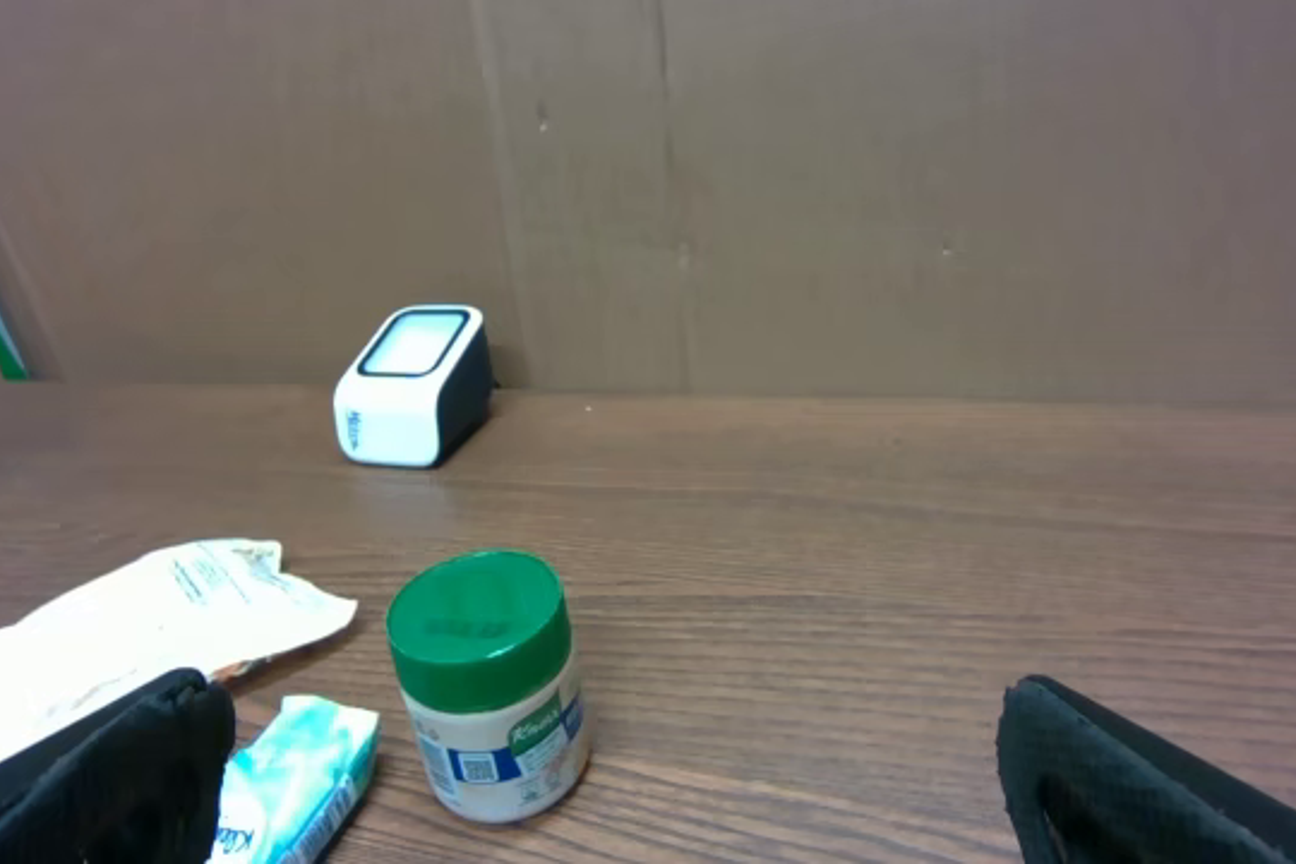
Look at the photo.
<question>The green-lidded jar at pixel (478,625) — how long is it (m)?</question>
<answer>0.099 meters</answer>
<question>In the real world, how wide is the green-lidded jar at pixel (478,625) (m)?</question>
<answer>0.060 meters</answer>
